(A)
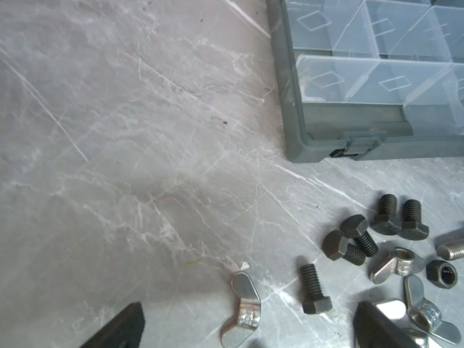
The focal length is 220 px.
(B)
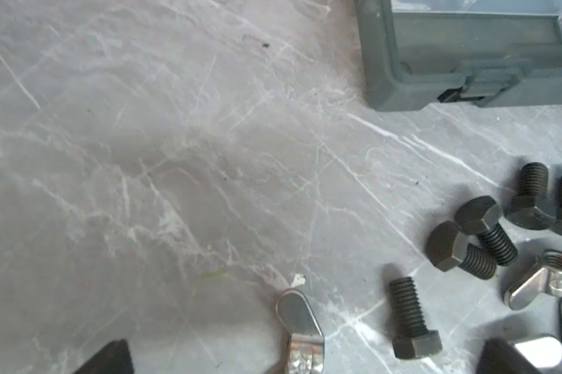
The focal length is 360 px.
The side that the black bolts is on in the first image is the right.
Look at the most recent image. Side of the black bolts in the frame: right.
